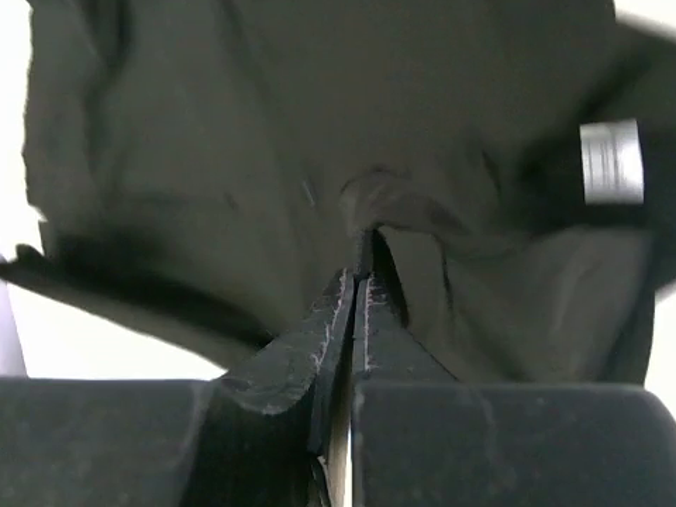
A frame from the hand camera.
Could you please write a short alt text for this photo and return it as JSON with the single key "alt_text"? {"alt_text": "A dark gripper pinching a piece of dark fabric over a white surface"}
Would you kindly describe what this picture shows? A dark gripper is holding a fold of a dark garment that has a small white label and lies on a bright white surface.
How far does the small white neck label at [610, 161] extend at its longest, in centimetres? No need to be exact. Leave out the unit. 5
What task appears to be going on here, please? Handling or folding a garment
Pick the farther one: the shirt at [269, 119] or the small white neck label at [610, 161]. shirt
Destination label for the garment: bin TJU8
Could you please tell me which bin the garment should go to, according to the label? The garment should go to bin TJU8.
